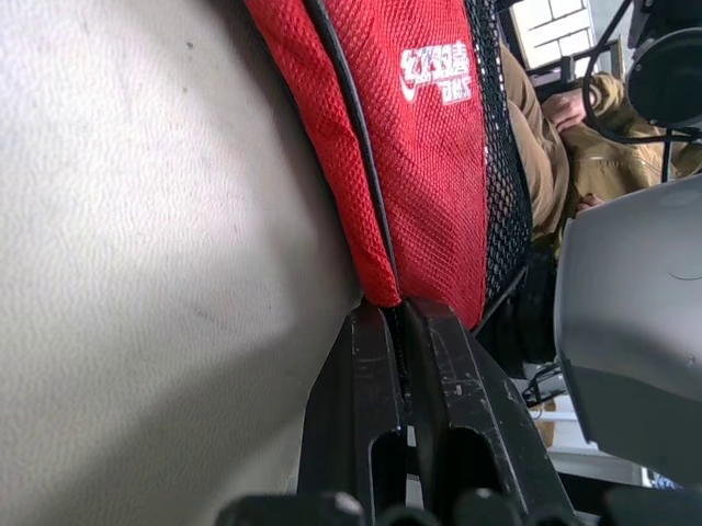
how far the point at 258,77 from the point at 412,249
(A) 2.2 cm (B) 4.8 cm (C) 10.5 cm (D) 1.0 cm
(B) 4.8 cm

Let me check the distance from the point at 645,19 to the point at 486,220.
(A) 7.4 cm (B) 24.9 cm (C) 45.4 cm (D) 13.6 cm
(B) 24.9 cm

How much distance separates the camera from the point at 271,93?
(A) 3.5 cm (B) 5.6 cm (C) 2.2 cm (D) 8.8 cm
(D) 8.8 cm

Camera distance of the point at 486,220?
(A) 9.0 cm (B) 13.0 cm (C) 18.9 cm
(B) 13.0 cm

Depth reading at the point at 328,55?
(A) 16.1 cm (B) 1.8 cm (C) 7.8 cm (D) 3.8 cm
(C) 7.8 cm

i need the depth for the point at 258,77
(A) 4.4 cm (B) 8.6 cm (C) 16.8 cm
(B) 8.6 cm

